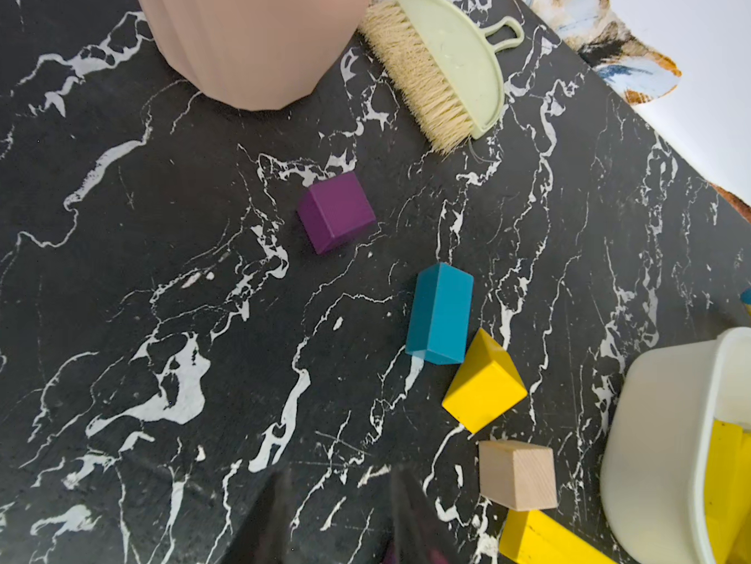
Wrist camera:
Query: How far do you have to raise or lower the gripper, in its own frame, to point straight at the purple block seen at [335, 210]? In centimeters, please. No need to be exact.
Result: up by 3 centimeters
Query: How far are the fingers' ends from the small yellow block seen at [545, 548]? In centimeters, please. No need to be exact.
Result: ~19 centimeters
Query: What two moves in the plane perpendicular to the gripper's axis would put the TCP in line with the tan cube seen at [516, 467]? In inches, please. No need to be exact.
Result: right by 4 inches, then down by 3 inches
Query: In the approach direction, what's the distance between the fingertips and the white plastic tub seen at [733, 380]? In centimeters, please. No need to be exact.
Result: ~15 centimeters
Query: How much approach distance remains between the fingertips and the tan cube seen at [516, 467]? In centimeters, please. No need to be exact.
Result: ~7 centimeters
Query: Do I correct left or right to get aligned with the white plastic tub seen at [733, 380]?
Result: right
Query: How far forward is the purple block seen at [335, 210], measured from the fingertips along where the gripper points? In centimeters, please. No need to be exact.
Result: ~13 centimeters
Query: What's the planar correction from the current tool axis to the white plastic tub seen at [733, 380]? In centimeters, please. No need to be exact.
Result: right by 29 centimeters, then down by 10 centimeters
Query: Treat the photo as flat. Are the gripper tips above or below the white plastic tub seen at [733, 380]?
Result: below
